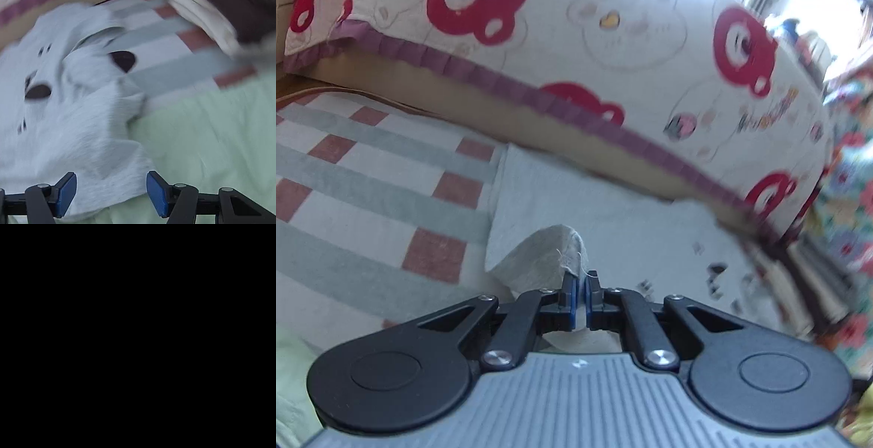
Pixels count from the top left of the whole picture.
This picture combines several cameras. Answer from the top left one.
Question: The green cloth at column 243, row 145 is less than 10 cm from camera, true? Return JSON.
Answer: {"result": false}

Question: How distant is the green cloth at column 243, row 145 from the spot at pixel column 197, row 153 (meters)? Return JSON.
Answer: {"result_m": 0.052}

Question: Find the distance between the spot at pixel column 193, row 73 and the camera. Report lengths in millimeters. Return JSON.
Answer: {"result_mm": 302}

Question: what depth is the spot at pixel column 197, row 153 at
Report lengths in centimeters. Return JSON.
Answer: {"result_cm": 22.0}

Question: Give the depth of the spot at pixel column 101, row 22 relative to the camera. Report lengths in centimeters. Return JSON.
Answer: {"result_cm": 46.5}

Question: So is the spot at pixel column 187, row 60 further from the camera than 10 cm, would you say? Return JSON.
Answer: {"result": true}

